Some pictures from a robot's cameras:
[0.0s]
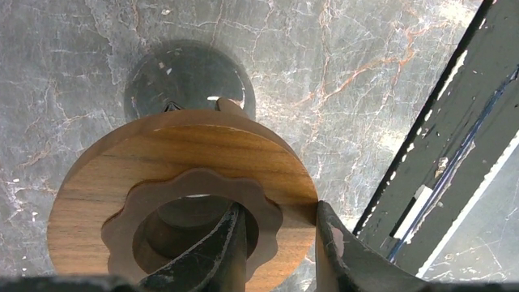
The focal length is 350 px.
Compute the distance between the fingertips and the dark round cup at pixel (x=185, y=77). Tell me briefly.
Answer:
My estimate: 14.4 cm.
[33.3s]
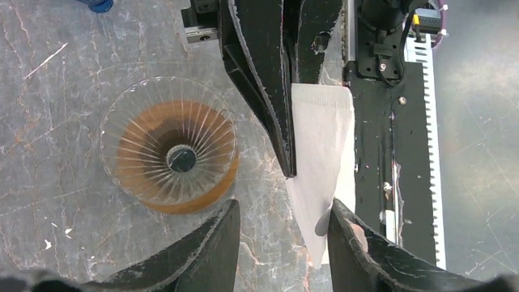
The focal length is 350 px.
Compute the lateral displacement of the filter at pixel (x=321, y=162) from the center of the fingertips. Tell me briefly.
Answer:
Probably 1.8 cm right.
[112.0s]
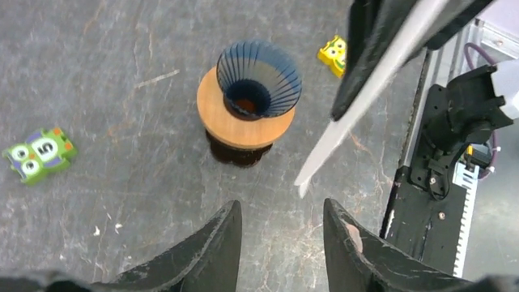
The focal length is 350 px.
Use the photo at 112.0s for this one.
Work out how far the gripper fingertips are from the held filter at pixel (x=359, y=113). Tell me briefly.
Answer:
About 6.5 cm from the held filter at pixel (x=359, y=113).
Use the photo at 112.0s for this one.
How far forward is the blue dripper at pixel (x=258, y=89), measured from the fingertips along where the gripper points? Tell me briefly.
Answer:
Around 26.9 cm forward.
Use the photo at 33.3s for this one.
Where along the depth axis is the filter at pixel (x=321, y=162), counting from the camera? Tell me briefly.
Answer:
The depth is 15.8 cm.
